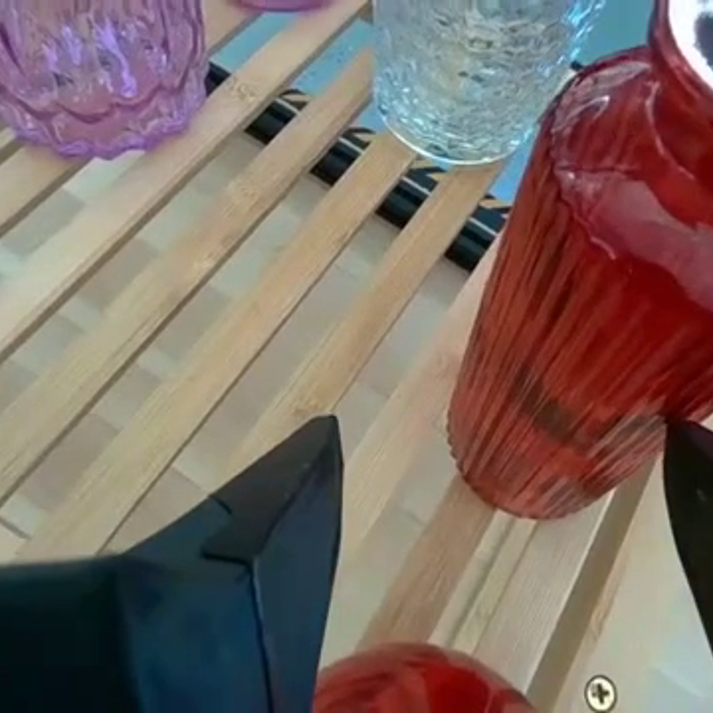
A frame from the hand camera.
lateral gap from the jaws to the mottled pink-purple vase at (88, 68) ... Left: 10.8 centimeters
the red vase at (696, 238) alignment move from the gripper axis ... Right: 2.1 centimeters, up: 4.1 centimeters
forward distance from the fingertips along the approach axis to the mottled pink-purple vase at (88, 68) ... 9.0 centimeters
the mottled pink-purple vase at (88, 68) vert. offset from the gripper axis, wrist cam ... Up: 6.8 centimeters
